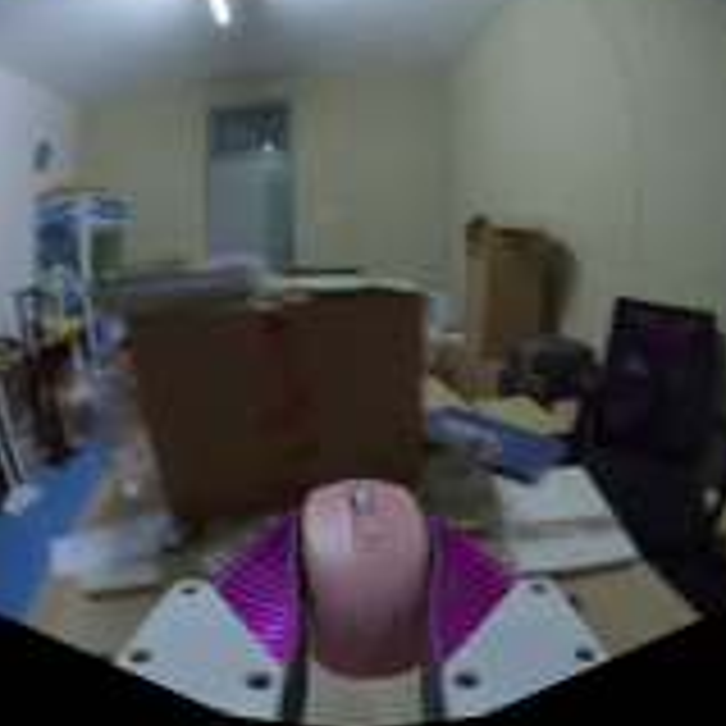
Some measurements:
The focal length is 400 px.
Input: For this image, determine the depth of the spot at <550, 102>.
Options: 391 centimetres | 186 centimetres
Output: 186 centimetres
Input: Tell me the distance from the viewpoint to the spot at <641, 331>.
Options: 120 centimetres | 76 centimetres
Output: 120 centimetres
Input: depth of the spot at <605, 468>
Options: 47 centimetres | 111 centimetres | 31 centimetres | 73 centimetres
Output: 111 centimetres
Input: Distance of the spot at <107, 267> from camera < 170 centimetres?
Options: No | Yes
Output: No
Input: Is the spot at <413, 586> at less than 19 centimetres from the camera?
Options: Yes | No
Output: Yes
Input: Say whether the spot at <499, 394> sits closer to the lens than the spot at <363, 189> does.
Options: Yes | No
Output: Yes
